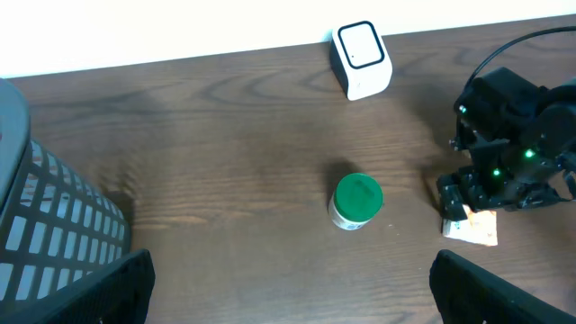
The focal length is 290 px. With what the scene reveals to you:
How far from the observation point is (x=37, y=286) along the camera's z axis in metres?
0.250

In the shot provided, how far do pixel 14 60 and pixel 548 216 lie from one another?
39.73 inches

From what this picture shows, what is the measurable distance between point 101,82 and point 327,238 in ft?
1.770

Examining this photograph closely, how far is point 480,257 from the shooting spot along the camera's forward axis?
0.454m

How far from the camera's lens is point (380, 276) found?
1.451 feet

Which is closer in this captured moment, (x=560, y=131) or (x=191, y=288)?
(x=560, y=131)

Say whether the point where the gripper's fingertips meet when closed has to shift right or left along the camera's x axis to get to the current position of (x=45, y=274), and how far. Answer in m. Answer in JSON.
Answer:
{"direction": "left", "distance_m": 0.219}

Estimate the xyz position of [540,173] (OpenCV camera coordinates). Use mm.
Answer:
(267, 12, 308)

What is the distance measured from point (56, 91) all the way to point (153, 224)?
362 mm

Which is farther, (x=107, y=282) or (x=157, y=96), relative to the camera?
(x=157, y=96)

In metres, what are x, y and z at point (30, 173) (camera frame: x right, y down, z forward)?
(-0.221, 0.009, 0.246)

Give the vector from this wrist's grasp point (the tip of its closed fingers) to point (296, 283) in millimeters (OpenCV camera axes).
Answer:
(11, 149, 343)

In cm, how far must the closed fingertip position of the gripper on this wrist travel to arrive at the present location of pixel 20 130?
24.7

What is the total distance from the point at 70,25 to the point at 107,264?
0.431m

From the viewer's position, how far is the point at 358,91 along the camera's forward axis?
550mm

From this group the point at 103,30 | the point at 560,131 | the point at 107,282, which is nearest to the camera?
the point at 107,282

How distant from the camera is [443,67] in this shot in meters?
0.607

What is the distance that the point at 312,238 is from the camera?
0.466 meters

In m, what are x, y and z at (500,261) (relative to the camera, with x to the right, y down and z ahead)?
(0.329, 0.155, 0.451)

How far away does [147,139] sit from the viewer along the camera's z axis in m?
0.537

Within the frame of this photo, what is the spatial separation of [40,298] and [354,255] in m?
0.378

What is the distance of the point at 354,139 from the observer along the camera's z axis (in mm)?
537

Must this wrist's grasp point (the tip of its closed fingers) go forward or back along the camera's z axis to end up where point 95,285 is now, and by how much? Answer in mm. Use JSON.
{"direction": "back", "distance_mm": 25}

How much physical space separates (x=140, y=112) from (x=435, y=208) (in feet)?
1.843

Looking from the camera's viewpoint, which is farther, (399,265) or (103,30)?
(103,30)

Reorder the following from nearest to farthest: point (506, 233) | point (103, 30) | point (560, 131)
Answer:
point (560, 131), point (506, 233), point (103, 30)

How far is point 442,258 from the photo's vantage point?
3.60 inches
